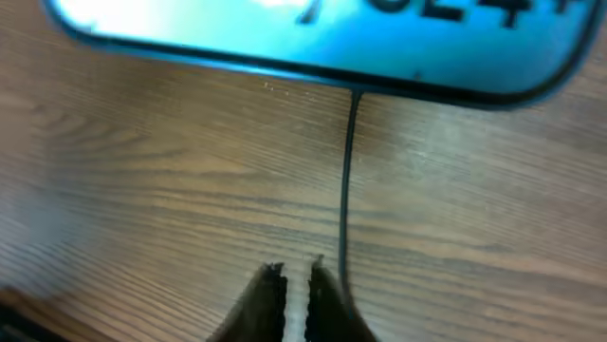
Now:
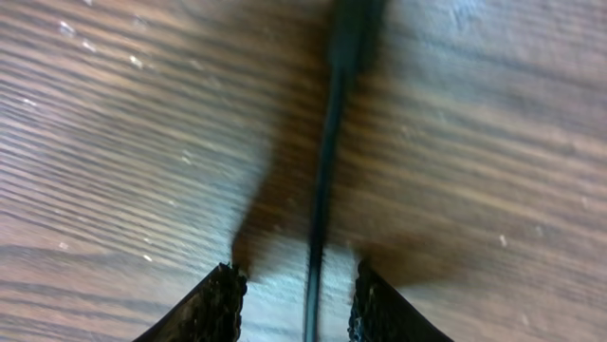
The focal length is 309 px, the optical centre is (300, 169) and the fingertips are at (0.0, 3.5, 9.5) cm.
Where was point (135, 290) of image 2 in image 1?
[263, 191]
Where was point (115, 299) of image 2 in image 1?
[252, 198]
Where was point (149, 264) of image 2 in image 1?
[272, 176]
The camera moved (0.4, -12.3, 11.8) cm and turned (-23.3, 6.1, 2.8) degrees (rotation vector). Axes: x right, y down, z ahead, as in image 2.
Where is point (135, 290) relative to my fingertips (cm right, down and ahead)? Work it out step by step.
In image 1: (263, 191)
Lens distortion: small
Corrected for the turn = (263, 191) rotated by (23.3, -6.1, -2.8) degrees = (224, 63)
Shift in y = 63 - 290 = -227 px
Pixels from centre = 63 - 169 = -106 px
Depth = (focal length * move down - pixels from centre * move ahead) / shift = (309 * (-12.3) - (-106) * 11.8) / (-227) = (-3800.7 - (-1250.8)) / (-227) = -2549.9 / (-227) = 11.2 cm
Right of the camera = (x - centre x) * depth / focal length = (135 - 300) * 11.2 / 309 = -6.0 cm
Down from the camera = (y - centre y) * depth / focal length = (290 - 169) * 11.2 / 309 = 4.4 cm
Offset = (right, down, depth) - fingertips = (-6.0, 4.4, 11.2) - (0.0, 3.5, 9.5) = (-6.0, 0.9, 1.7) cm
Between the fingers? no
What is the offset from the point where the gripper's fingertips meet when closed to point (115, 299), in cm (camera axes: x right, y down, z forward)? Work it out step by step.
In image 1: (252, 198)
Lens distortion: small
Corrected for the turn = (252, 198) rotated by (23.3, -6.1, -2.8) degrees = (213, 71)
Shift in y = 71 - 299 = -228 px
Pixels from centre = 71 - 169 = -98 px
Depth = (focal length * move down - pixels from centre * move ahead) / shift = (309 * (-12.3) - (-98) * 11.8) / (-228) = (-3800.7 - (-1156.4)) / (-228) = -2644.3 / (-228) = 11.6 cm
Right of the camera ≈ -7.1 cm
Down from the camera ≈ 4.9 cm
Offset = (right, down, depth) - fingertips = (-7.1, 4.9, 11.6) - (0.0, 3.5, 9.5) = (-7.1, 1.4, 2.1) cm
Between the fingers? no
